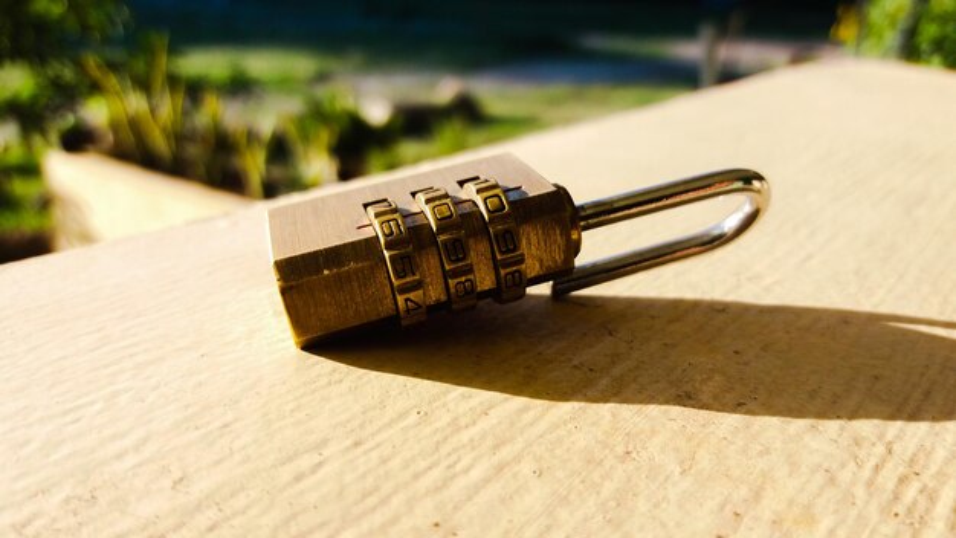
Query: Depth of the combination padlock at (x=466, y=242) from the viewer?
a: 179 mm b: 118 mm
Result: b: 118 mm
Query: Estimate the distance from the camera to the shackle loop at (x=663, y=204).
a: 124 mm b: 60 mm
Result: a: 124 mm
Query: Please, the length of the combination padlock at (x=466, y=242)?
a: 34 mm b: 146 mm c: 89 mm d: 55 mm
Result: d: 55 mm
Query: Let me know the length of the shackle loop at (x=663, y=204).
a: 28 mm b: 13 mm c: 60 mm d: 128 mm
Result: a: 28 mm
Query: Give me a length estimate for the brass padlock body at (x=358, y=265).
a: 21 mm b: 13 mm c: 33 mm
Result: c: 33 mm
